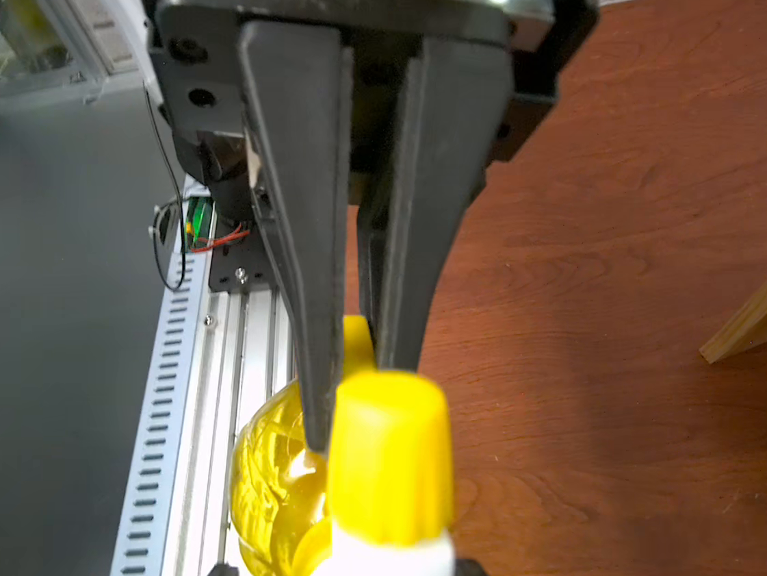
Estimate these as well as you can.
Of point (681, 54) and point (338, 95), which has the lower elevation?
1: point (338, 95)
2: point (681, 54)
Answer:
2: point (681, 54)
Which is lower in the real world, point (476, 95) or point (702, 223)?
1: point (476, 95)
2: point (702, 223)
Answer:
2: point (702, 223)
